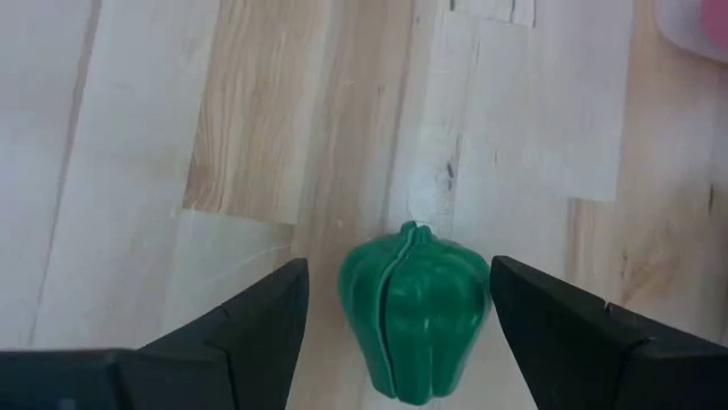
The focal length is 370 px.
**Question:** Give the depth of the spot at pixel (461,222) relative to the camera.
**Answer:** approximately 15.1 cm

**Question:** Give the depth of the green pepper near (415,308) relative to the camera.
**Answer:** approximately 10.8 cm

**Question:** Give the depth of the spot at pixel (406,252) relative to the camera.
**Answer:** approximately 11.6 cm

